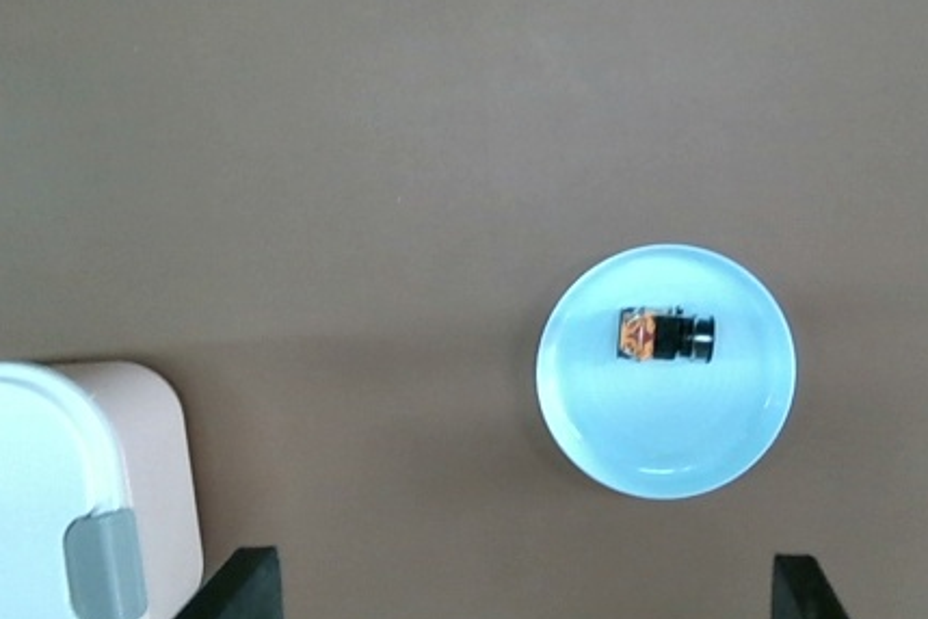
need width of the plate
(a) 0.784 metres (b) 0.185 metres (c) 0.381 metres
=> b
